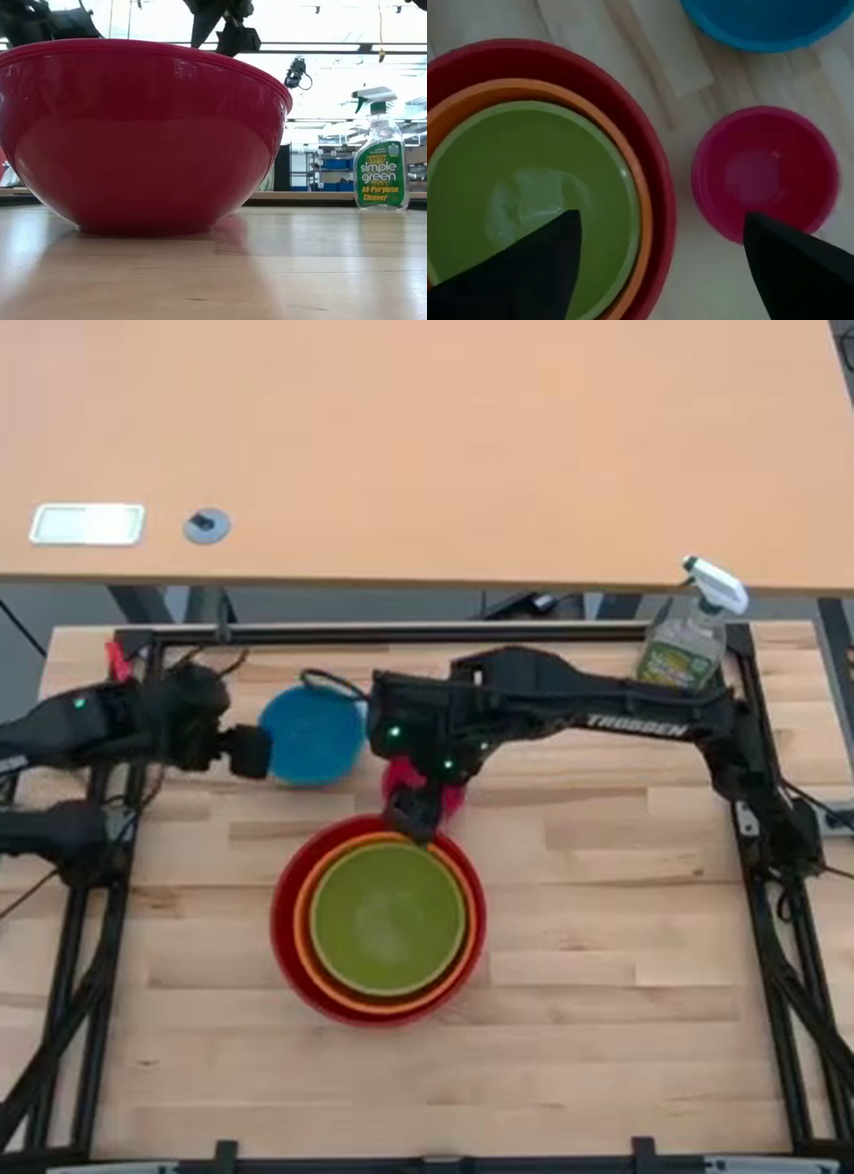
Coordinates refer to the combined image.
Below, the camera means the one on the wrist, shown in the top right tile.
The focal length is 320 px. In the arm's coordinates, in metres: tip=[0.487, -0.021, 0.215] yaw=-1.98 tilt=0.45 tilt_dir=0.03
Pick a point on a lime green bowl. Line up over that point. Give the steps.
Lime green bowl: at (525, 200)
Where the gripper would land: (685, 196)
Offset right in the image ≈ -0.151 m
Offset up in the image ≈ -0.006 m
Image right, in the arm's axes = (cos(yaw), sin(yaw)) = (cos(-1.98), sin(-1.98)) = (-0.398, -0.917)
Image up, in the arm's axes = (-sin(yaw), cos(yaw)) = (0.917, -0.398)
Move = offset right × image right + offset up × image up = -0.151 × (-0.398, -0.917) + (-0.006) × (0.917, -0.398) = (0.055, 0.141) m
New position = tip + move = (0.487, -0.021) + (0.055, 0.141) = (0.542, 0.120) m
Length of the move = √(0.055² + 0.141²) = 0.151 m
Already lined up (within 0.02 m)? 0.151 ≥ 0.02, so no
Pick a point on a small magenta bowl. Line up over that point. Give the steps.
Small magenta bowl: at (767, 171)
Where the gripper would land: (685, 196)
Offset right in the image ≈ 0.078 m
Offset up in the image ≈ 0.024 m
Image right, in the arm's axes = (cos(yaw), sin(yaw)) = (cos(-1.98), sin(-1.98)) = (-0.398, -0.917)
Image up, in the arm's axes = (-sin(yaw), cos(yaw)) = (0.917, -0.398)
Move = offset right × image right + offset up × image up = 0.078 × (-0.398, -0.917) + 0.024 × (0.917, -0.398) = (-0.009, -0.081) m
New position = tip + move = (0.487, -0.021) + (-0.009, -0.081) = (0.478, -0.102) m
Length of the move = √((-0.009)² + (-0.081)²) = 0.081 m
Already lined up (within 0.02 m)? 0.081 ≥ 0.02, so no
